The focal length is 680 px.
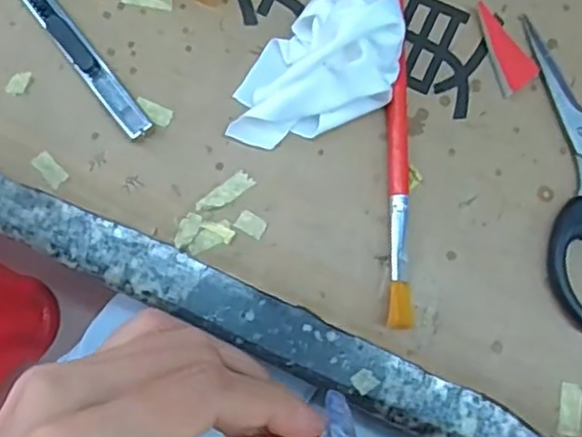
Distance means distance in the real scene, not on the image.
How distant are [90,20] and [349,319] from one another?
0.159 meters

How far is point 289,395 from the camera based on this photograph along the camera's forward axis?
0.204 m

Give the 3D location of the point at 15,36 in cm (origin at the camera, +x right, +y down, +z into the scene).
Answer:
(-11.3, -7.4, 26.7)

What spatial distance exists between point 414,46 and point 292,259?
10.3 cm

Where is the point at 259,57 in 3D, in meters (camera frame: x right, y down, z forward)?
(-0.013, -0.066, 0.274)

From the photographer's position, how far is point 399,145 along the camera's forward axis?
26.5cm

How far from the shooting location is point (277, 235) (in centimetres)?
26.2

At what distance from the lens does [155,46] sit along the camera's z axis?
0.272 meters

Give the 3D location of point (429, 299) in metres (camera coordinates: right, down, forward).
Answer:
(0.052, 0.030, 0.262)

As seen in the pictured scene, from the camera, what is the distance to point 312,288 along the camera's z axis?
0.851 feet

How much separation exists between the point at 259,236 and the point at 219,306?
3.1 centimetres

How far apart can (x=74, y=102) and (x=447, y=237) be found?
0.516ft

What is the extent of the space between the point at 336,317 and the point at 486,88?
0.111 meters

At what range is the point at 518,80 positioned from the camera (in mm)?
277

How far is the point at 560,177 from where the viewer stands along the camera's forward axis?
0.273m

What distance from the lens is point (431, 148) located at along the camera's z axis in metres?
0.272

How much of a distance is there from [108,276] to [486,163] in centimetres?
15.6

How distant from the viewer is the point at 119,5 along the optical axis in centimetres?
27.3
